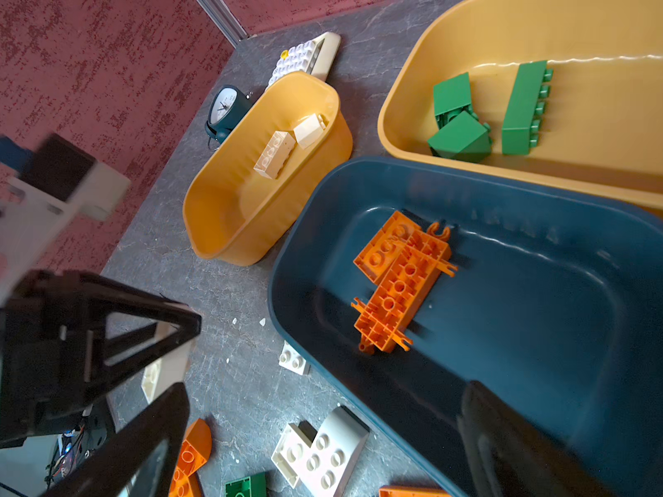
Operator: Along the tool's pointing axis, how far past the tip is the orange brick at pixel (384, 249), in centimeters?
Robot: The orange brick at pixel (384, 249): 17.5 centimeters.
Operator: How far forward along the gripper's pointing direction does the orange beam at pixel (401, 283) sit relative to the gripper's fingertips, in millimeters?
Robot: 135 millimeters or so.
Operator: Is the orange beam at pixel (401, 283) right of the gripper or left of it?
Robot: From what I can see, right.
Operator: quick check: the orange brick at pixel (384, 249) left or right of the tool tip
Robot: Right, judging by the image.
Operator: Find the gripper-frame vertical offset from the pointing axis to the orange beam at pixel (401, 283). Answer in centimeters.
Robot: Go 4.5 centimeters down.
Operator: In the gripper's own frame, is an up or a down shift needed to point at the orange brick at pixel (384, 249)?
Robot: Move the gripper down.
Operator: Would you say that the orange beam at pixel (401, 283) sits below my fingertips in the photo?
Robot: No.
